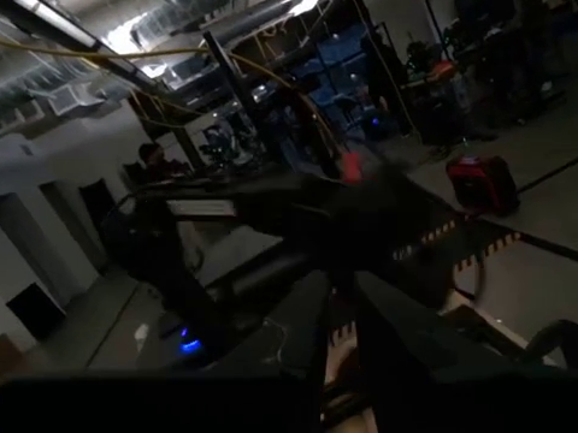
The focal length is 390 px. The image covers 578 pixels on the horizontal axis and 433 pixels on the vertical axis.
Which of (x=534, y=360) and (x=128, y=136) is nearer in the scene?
(x=534, y=360)

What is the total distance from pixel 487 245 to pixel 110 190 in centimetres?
505.0

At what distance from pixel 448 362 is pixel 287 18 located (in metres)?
5.82

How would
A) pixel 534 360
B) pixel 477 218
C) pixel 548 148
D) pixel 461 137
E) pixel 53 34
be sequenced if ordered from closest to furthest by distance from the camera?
pixel 534 360 < pixel 53 34 < pixel 477 218 < pixel 548 148 < pixel 461 137

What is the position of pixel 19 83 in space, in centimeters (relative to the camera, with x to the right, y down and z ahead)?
(-261.4, -129.4, 388.7)

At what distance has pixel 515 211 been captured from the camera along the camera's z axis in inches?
104.71

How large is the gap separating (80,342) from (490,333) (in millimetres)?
4661

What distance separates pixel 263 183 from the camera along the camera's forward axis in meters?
0.42

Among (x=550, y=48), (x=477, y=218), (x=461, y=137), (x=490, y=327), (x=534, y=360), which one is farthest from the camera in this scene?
(x=461, y=137)

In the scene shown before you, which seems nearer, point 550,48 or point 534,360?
point 534,360

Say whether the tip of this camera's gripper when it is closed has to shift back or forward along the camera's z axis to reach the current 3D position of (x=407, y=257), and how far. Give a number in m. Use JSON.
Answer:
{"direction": "forward", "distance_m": 0.254}

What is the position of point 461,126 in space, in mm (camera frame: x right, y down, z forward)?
(2088, -1082, 4636)

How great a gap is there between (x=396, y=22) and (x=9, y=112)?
469.8cm

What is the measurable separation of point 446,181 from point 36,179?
18.031 ft

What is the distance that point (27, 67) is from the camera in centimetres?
379.0

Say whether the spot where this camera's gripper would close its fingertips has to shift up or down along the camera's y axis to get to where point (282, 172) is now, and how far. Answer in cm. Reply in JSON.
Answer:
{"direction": "up", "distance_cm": 6.8}

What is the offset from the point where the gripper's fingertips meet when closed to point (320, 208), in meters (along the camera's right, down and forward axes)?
(0.017, -0.027, 0.275)

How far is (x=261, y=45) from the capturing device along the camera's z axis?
17.446 feet

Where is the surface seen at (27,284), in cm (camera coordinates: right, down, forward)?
(-347.1, 90.4, 529.1)

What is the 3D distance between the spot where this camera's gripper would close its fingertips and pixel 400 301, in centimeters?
2.8

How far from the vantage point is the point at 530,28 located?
12.331ft

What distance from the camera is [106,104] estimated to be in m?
5.49

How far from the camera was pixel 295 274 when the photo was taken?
0.90 meters

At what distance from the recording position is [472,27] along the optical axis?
163.00 inches

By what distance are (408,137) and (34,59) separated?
4.45 m

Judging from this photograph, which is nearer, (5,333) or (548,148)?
(548,148)

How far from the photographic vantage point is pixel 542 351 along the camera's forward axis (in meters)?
0.49
